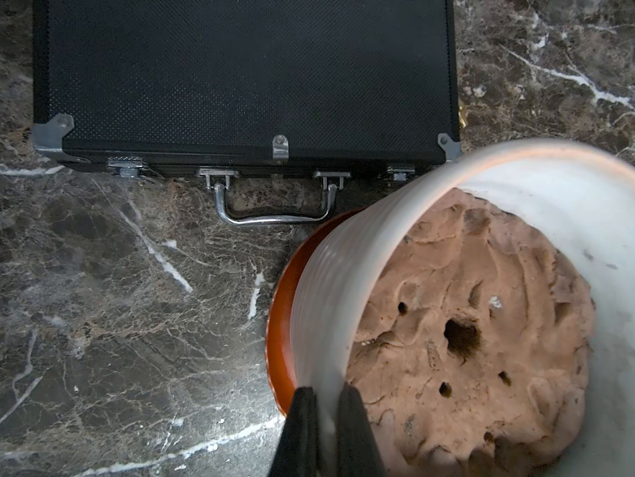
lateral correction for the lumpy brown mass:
Right
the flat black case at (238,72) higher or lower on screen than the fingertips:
Higher
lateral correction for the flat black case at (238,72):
Left
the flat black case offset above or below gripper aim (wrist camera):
Up 9.9 centimeters
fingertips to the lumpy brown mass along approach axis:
3.6 centimeters
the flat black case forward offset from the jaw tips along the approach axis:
16.1 centimeters
